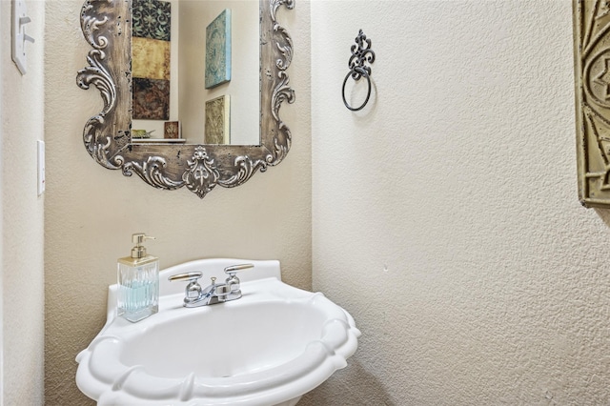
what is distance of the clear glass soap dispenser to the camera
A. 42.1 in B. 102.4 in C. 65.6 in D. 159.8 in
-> A. 42.1 in
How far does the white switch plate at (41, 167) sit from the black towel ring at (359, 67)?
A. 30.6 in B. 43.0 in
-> A. 30.6 in
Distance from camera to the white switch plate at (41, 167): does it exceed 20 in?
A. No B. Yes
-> B. Yes
